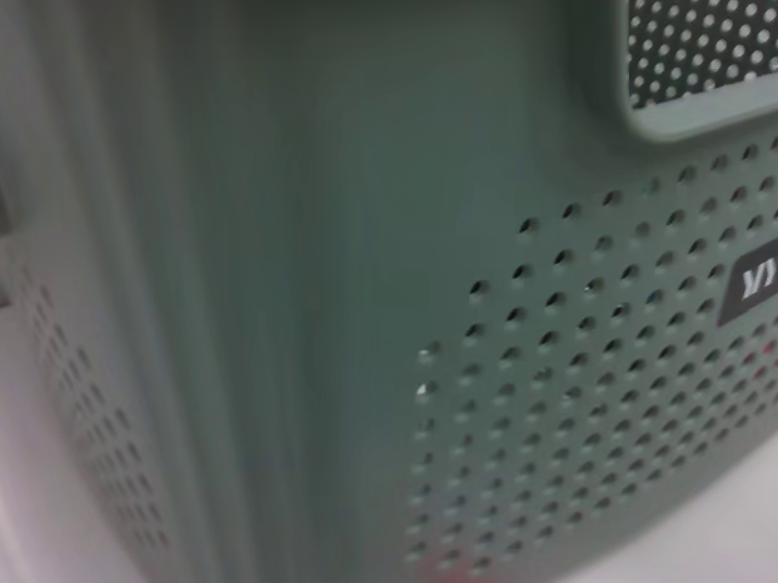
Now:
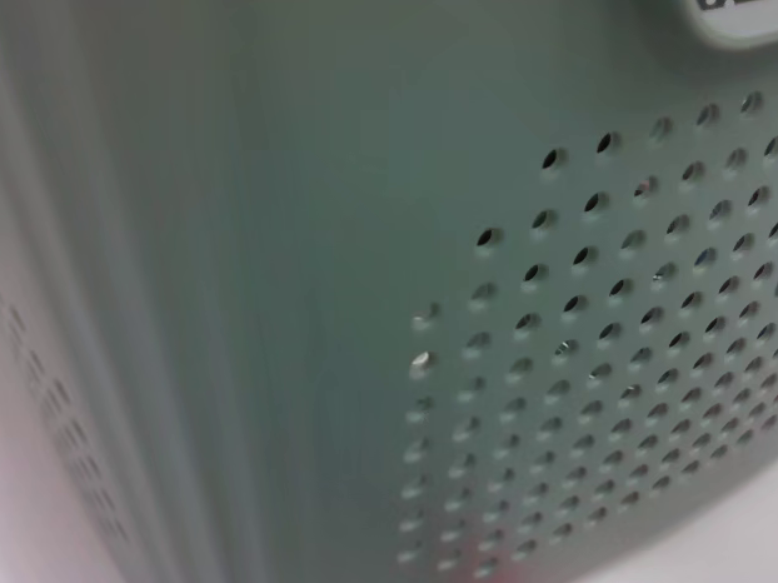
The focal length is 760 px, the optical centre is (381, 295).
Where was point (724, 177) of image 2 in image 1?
[667, 232]
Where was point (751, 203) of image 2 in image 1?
[690, 252]
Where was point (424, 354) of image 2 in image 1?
[425, 385]
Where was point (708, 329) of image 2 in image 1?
[661, 356]
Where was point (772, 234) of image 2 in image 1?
[710, 276]
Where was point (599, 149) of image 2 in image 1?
[564, 216]
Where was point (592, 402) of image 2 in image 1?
[566, 419]
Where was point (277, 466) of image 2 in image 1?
[308, 478]
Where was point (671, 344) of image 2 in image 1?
[629, 369]
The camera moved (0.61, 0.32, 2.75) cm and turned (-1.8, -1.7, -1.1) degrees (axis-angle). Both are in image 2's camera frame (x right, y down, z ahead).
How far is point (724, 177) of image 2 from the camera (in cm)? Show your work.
Match in image 1: (667, 232)
Lens distortion: small
With the camera's turn undone = (667, 232) rotated by (1.8, 1.7, 1.1) degrees = (695, 213)
Disparity in y = 213 - 177 = 36 px
Pixels from centre = 213 - 295 = -82 px
Depth = (focal length · move down - pixels from centre · move ahead) / disparity = (760 · 0.32 - (-82) · 2.75) / 36 = (243.2 - (-225.5)) / 36 = 468.7 / 36 = 13.0 cm
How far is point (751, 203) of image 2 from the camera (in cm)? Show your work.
Match in image 1: (690, 252)
Lens distortion: small
With the camera's turn undone = (690, 252) rotated by (1.8, 1.7, 1.1) degrees = (718, 234)
Disparity in x = 718 - 751 = -33 px
Pixels from centre = 718 - 381 = 337 px
Depth = (focal length · move right - pixels from centre · move ahead) / disparity = (760 · 0.61 - 337 · 2.75) / (-33) = (463.6 - 926.75) / (-33) = -463.15 / (-33) = 14.0 cm
